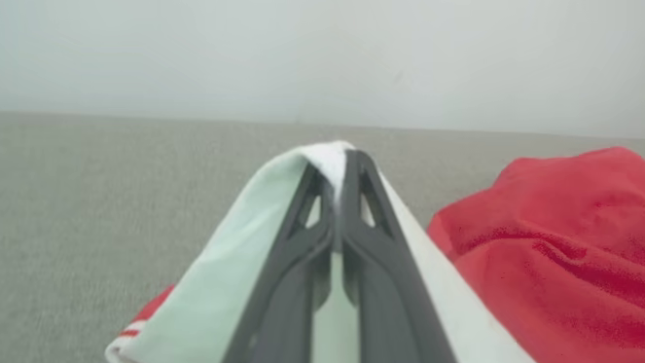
**Measure the straight-line distance from the surface at [553, 141] to the surface at [66, 302]. Report lengths in mm.**
About 478 millimeters

**From where the camera is, is the surface at [315, 94] the more distant one compared to the surface at [74, 271]? Answer yes or no.**
Yes

**Measure how far the surface at [71, 28] and the surface at [140, 303] are from each other. Report lengths in mm.**
About 391 millimeters

**Is the surface at [431, 188] or the surface at [553, 141] the nearer one?**
The surface at [431, 188]

**what is distance of the surface at [66, 302] to the camera
Report lengths in mm.**
About 228 millimeters

